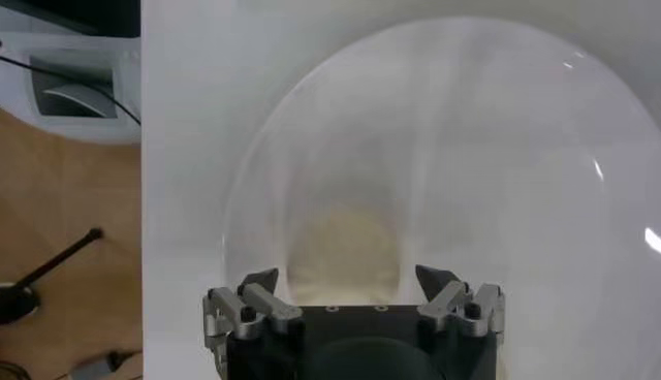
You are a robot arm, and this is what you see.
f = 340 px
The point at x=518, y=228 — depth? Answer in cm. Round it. 25
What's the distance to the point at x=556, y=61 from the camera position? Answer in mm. 220
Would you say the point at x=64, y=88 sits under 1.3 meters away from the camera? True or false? true
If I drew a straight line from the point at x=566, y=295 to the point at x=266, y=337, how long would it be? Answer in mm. 228
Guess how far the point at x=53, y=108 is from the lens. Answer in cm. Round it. 72
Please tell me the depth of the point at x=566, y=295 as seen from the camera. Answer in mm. 250
